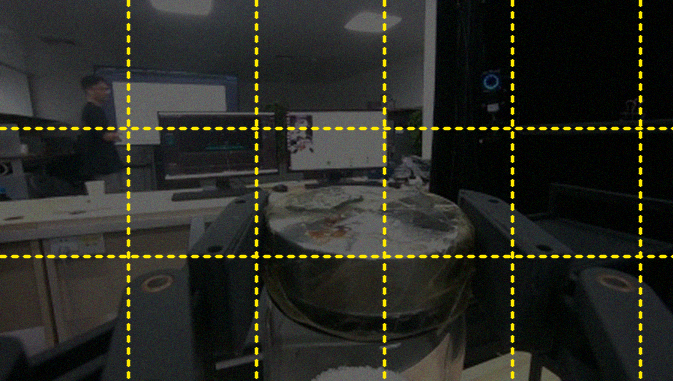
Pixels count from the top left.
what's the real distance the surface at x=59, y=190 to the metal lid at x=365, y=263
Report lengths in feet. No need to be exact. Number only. 11
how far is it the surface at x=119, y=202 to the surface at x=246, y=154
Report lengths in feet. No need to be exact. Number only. 2
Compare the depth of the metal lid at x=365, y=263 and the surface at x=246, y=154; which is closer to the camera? metal lid at x=365, y=263
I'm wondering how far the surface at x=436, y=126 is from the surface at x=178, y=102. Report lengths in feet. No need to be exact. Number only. 11
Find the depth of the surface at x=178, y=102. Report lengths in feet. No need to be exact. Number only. 12
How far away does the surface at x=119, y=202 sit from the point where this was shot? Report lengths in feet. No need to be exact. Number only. 5
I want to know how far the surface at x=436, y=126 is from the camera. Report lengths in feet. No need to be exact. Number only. 4
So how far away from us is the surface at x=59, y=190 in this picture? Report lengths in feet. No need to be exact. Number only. 9
